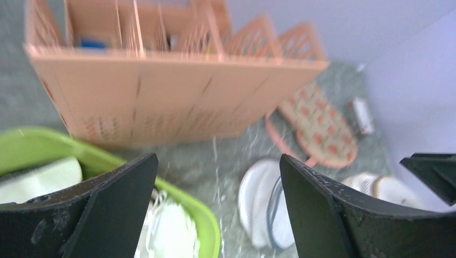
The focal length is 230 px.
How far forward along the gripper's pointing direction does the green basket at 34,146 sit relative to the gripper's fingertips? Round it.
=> ~11 centimeters
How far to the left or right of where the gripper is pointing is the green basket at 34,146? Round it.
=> left 28 centimeters
